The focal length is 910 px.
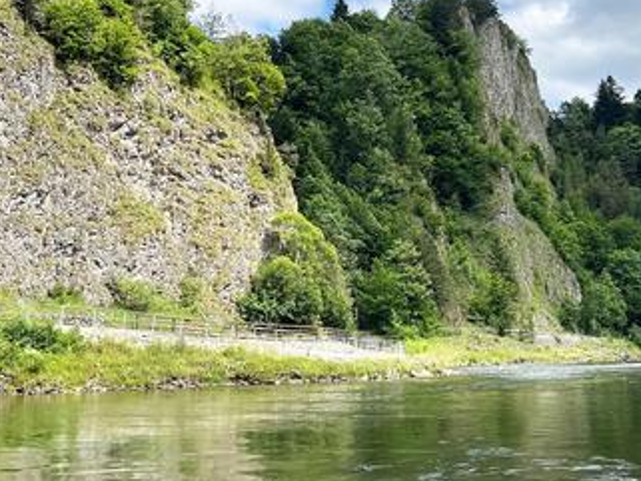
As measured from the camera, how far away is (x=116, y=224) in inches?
2339

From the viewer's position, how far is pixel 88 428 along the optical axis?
78.4ft

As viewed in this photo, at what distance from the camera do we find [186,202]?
6676cm

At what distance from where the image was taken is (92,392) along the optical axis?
126ft

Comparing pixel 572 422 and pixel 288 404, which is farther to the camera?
pixel 288 404

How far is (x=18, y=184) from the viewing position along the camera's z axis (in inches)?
2095

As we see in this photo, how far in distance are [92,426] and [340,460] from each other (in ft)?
29.8

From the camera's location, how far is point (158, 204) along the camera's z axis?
64.3m

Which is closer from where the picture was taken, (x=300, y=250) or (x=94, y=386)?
(x=94, y=386)

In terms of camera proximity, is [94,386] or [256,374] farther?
[256,374]

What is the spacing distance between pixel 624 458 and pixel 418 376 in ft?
140

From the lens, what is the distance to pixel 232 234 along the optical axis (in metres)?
69.3

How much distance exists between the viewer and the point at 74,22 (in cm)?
6229

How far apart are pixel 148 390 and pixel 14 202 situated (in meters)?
17.6

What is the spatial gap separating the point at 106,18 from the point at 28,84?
425 inches

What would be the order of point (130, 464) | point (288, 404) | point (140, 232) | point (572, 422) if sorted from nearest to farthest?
1. point (130, 464)
2. point (572, 422)
3. point (288, 404)
4. point (140, 232)

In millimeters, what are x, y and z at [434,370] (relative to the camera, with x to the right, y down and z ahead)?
(8246, 9333, 65930)

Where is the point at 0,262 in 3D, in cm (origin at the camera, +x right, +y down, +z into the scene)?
(-1714, 112, 4990)

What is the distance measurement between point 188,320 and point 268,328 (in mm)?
7338

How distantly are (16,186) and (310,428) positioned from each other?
34.4m

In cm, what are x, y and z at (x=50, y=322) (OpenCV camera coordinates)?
(-1204, 362, 4161)

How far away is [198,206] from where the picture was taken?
222 feet

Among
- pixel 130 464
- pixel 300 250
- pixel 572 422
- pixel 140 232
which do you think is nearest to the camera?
pixel 130 464
